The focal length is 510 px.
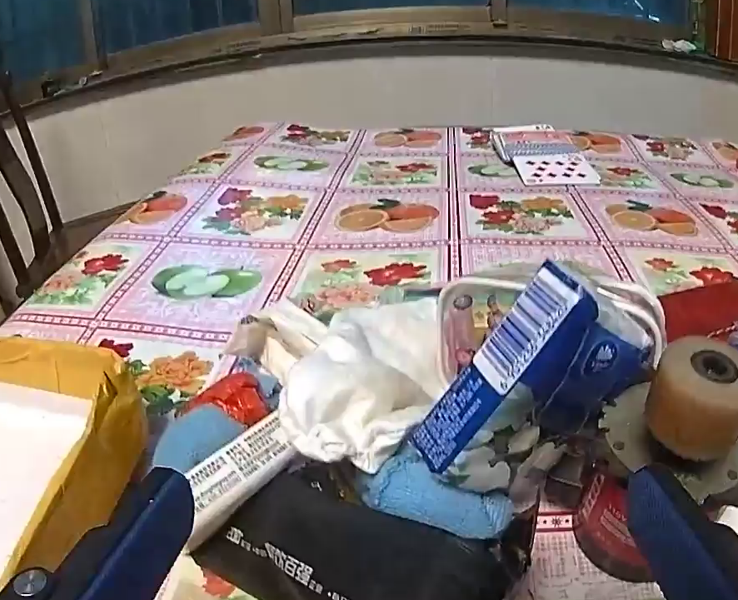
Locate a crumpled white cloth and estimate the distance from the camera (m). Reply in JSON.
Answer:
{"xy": [368, 383], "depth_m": 0.183}

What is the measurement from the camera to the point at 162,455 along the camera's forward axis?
0.20 meters

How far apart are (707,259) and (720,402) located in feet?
0.96

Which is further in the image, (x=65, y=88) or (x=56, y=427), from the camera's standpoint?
(x=65, y=88)

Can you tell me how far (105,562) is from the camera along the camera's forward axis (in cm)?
7.1

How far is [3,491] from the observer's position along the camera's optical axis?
195 mm

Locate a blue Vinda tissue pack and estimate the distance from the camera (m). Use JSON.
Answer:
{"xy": [518, 358], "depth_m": 0.135}

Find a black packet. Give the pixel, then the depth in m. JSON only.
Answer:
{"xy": [351, 592], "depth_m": 0.113}

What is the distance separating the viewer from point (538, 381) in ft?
0.45

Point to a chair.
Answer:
[10, 192]

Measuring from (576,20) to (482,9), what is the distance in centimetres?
26.3

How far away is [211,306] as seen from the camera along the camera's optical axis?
0.33 m

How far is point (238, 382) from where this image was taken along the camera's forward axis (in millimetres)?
216

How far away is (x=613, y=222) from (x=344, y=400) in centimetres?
32.0

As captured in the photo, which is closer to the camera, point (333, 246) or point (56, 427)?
point (56, 427)

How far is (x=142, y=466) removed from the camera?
213 millimetres

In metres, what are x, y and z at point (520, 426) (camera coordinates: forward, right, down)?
(0.142, 0.044, 0.037)

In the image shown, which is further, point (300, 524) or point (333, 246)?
point (333, 246)

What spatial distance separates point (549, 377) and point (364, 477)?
0.07 m

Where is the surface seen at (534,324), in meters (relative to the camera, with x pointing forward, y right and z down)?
(0.135, 0.045, 0.006)

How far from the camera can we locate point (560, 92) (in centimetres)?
124.2

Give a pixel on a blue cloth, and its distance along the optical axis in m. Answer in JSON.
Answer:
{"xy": [435, 500], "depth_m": 0.149}
